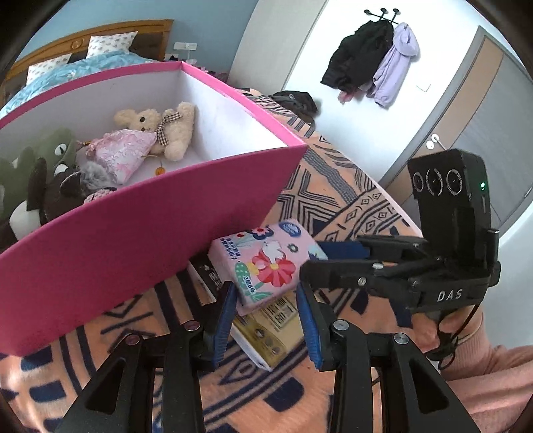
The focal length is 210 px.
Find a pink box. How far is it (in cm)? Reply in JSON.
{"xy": [263, 259], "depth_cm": 13.2}
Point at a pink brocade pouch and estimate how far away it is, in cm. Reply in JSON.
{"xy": [121, 151], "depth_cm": 15.6}
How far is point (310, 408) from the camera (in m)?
0.121
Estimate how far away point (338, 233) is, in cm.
25.6
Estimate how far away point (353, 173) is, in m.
0.383
